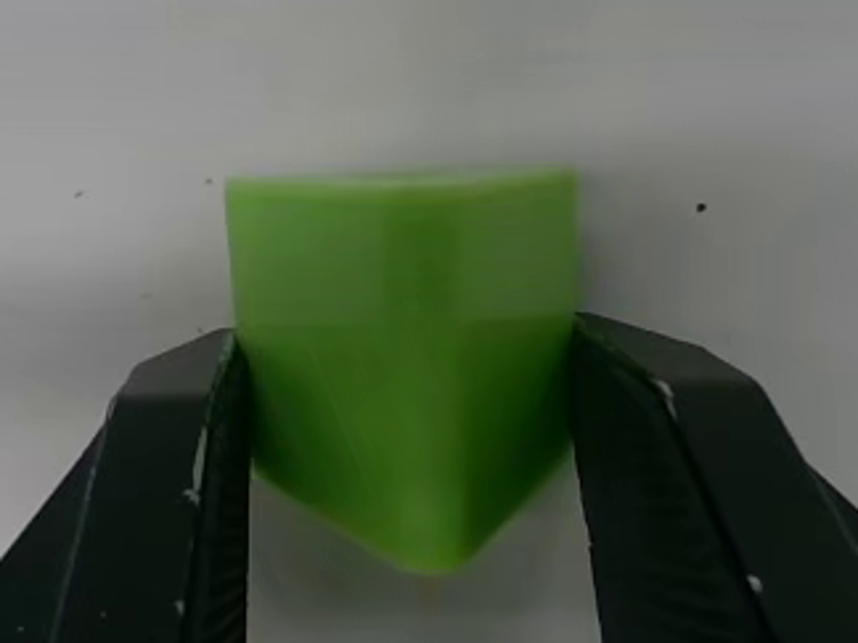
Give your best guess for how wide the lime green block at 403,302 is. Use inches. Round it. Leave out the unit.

1

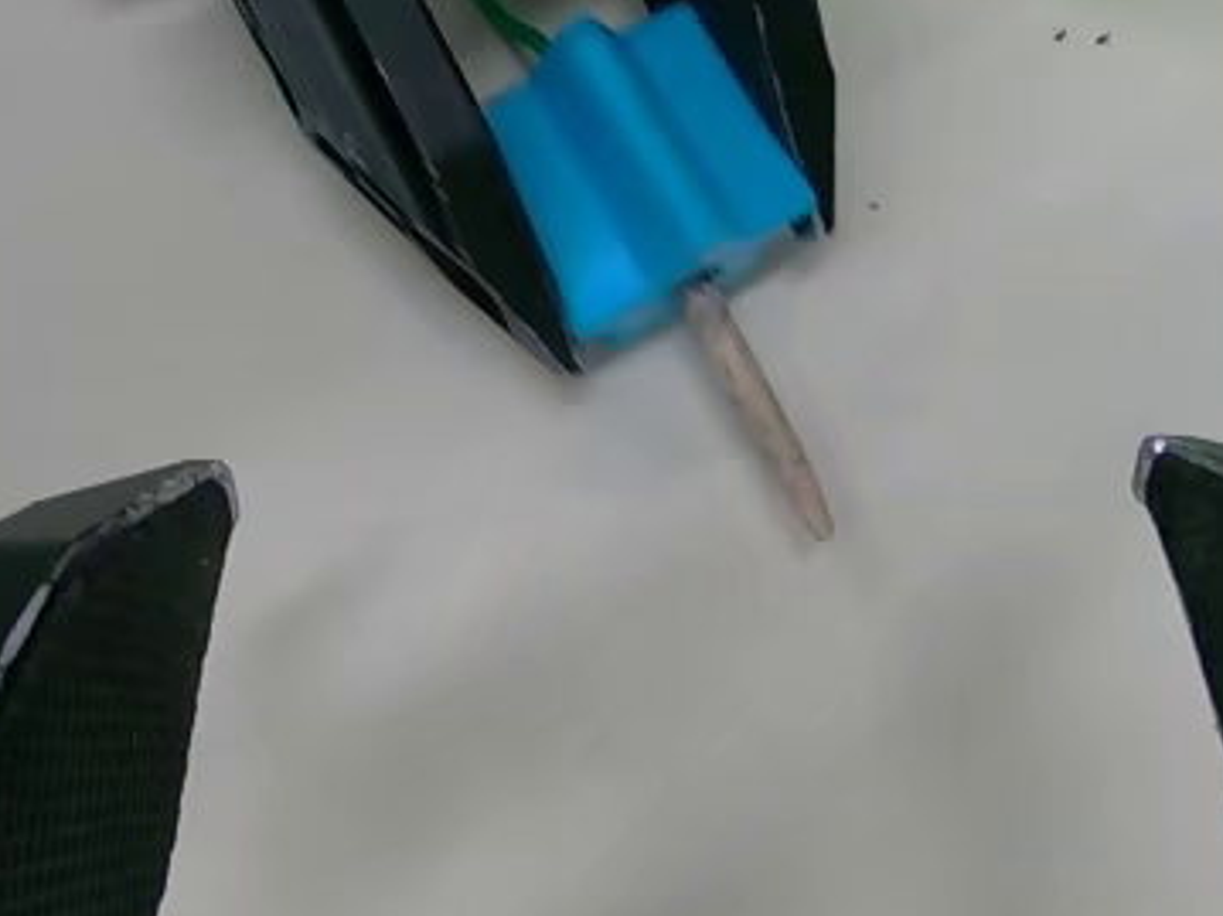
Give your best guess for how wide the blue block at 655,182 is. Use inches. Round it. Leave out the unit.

1

